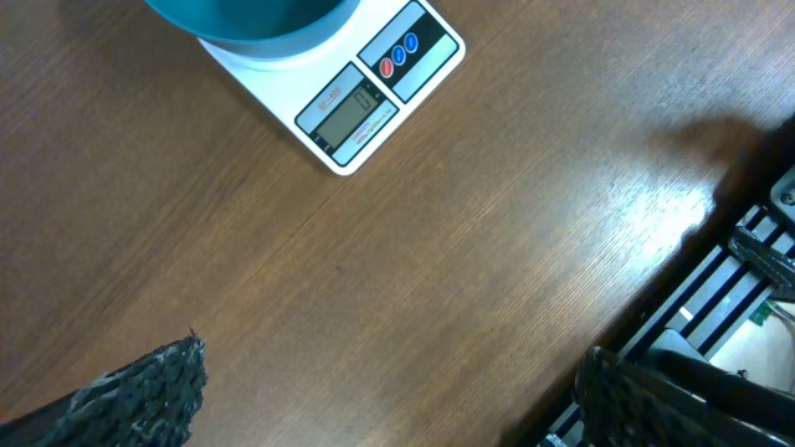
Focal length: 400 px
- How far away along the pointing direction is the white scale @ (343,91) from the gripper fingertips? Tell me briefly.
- The white scale: 10.6 inches.
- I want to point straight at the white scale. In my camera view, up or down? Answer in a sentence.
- Camera frame says up.
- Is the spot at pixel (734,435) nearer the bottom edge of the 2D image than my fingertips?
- Yes.
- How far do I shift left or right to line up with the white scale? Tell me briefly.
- From here, 1.7 inches left.
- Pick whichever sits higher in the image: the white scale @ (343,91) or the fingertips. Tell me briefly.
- The white scale @ (343,91) is higher in the image.
